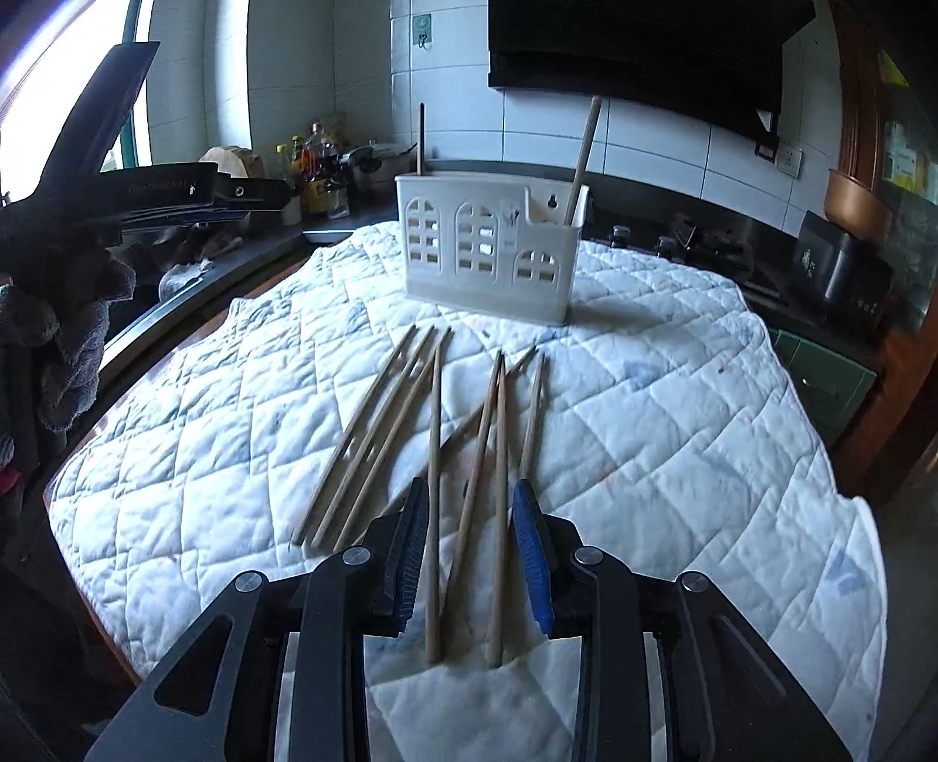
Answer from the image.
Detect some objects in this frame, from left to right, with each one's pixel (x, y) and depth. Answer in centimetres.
1. cooking pot: [372, 169]; 87.5 cm
2. wooden chopstick: [376, 465]; 22.0 cm
3. wooden chopstick: [432, 647]; 13.9 cm
4. wooden chopstick: [454, 438]; 24.2 cm
5. wooden chopstick: [469, 502]; 20.1 cm
6. wooden chopstick: [494, 645]; 14.3 cm
7. white plastic utensil holder: [498, 245]; 32.1 cm
8. wooden chopstick: [525, 466]; 22.3 cm
9. black gas stove: [682, 240]; 72.8 cm

